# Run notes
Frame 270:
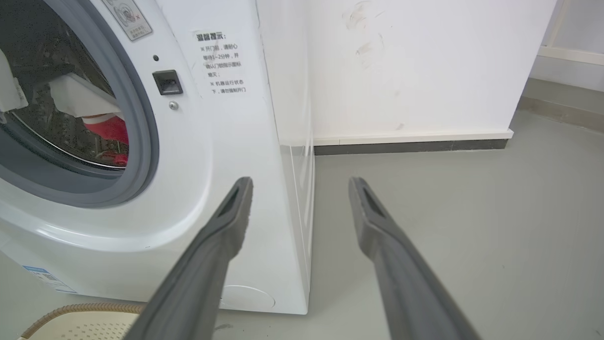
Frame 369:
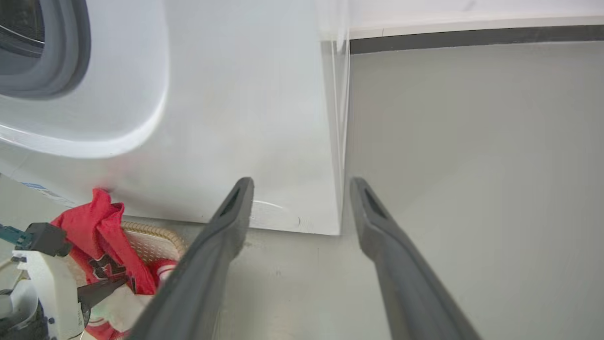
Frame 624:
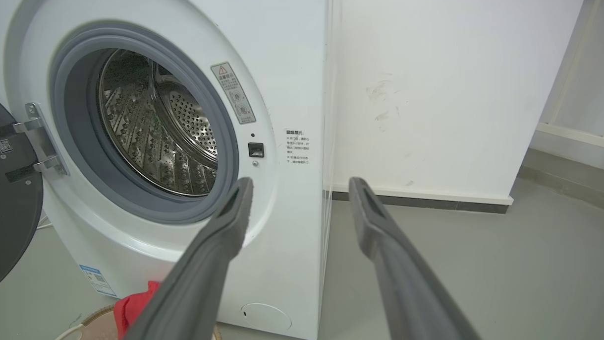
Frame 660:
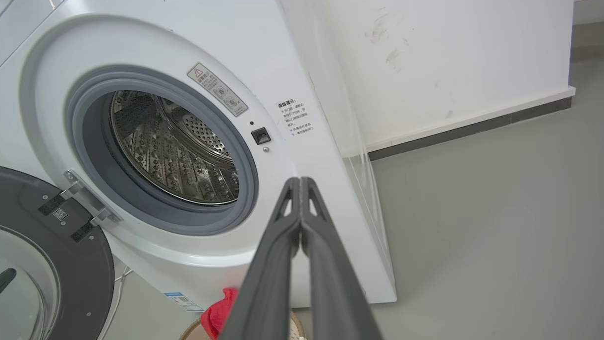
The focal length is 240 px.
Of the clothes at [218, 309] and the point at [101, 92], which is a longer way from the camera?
The clothes at [218, 309]
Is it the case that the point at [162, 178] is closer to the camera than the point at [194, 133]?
Yes
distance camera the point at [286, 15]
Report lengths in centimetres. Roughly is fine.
25 centimetres
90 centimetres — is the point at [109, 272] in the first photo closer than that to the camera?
Yes
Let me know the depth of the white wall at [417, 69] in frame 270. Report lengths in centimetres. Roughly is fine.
74 centimetres
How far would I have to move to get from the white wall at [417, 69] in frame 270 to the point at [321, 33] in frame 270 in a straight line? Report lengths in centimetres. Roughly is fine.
31 centimetres
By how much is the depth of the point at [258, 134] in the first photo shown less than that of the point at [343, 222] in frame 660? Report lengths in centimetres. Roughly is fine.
17 centimetres
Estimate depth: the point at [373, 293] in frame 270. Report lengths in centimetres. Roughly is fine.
52 centimetres
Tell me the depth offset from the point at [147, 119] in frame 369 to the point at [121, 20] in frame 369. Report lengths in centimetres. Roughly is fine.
-8 centimetres
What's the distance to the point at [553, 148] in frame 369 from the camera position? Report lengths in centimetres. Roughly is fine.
49 centimetres
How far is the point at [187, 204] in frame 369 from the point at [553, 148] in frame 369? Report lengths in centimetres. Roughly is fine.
72 centimetres
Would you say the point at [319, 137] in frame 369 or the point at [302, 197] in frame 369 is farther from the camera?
The point at [302, 197] in frame 369
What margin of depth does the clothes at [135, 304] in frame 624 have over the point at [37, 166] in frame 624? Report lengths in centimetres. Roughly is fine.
6 centimetres
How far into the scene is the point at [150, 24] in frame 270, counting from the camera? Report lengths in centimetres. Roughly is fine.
19 centimetres
